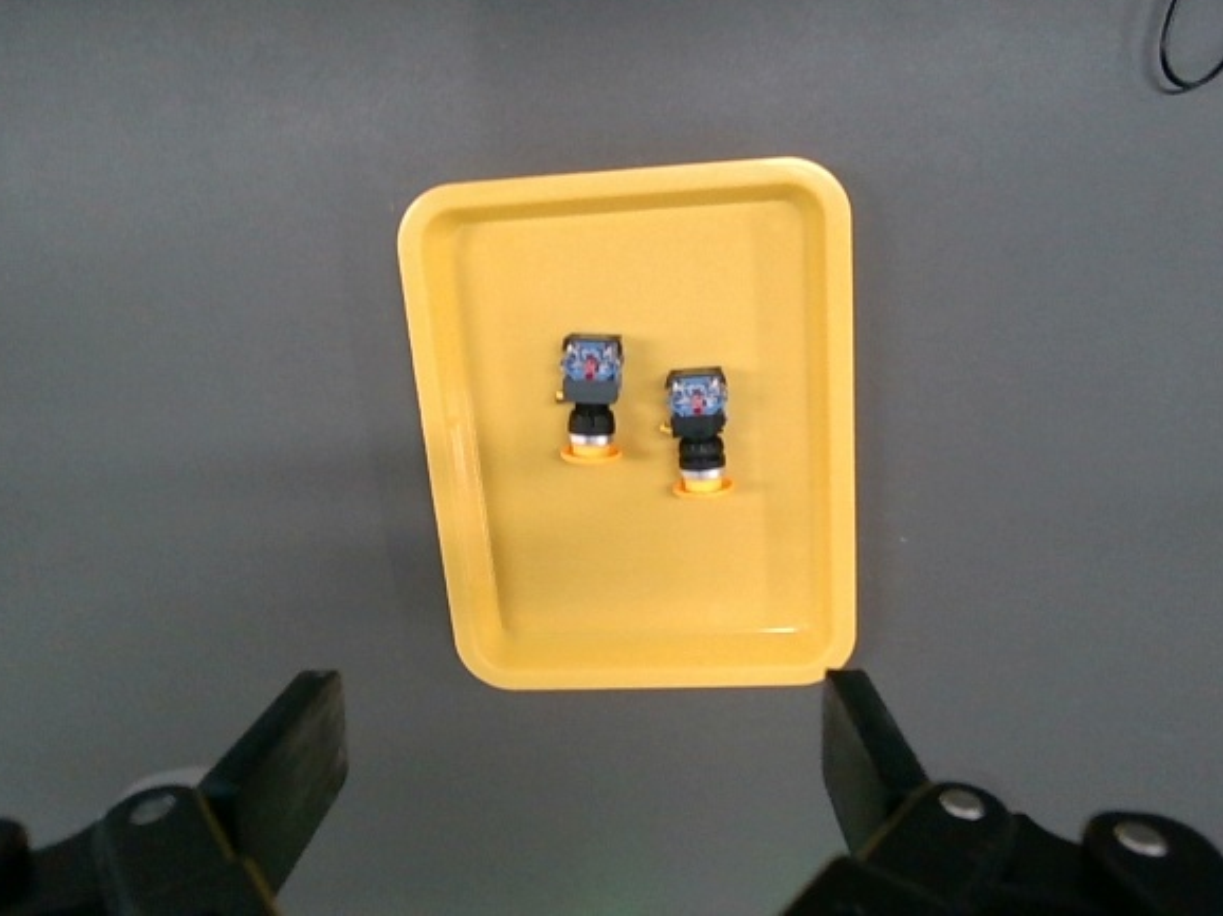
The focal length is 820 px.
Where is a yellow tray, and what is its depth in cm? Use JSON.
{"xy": [589, 578], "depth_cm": 56.2}
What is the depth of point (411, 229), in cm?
48.3
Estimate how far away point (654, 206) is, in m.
0.495
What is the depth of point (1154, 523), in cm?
51.5
